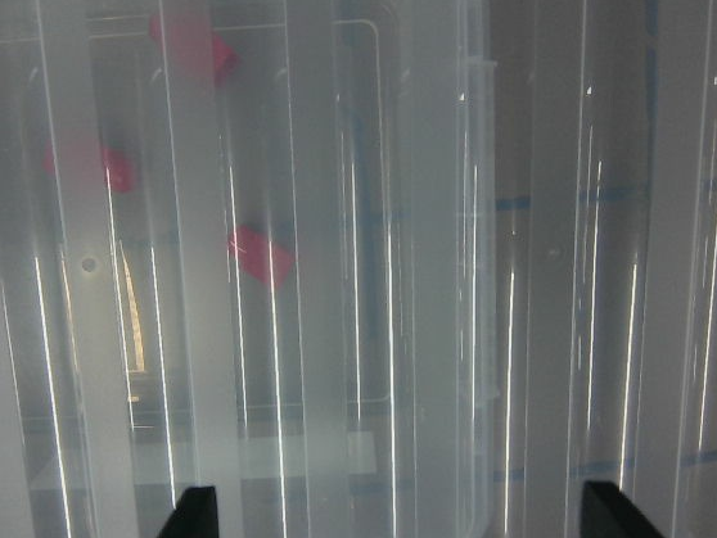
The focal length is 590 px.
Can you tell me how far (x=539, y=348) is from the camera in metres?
0.325

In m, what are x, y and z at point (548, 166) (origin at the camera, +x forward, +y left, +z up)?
(0.307, -0.098, 0.053)

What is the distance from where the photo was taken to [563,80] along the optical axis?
29.9 cm

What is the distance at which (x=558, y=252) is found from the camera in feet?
1.030

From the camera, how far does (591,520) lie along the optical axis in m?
0.139

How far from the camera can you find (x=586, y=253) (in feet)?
1.033

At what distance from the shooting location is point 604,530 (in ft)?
0.431

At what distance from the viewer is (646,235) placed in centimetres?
31.4

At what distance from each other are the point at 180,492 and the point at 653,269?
287 mm

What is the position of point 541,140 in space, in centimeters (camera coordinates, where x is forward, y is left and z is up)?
(30.5, -9.4, 6.6)

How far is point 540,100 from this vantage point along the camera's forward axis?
30.2cm

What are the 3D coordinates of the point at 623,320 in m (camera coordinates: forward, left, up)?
(0.321, -0.143, -0.028)

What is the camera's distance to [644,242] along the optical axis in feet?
1.031
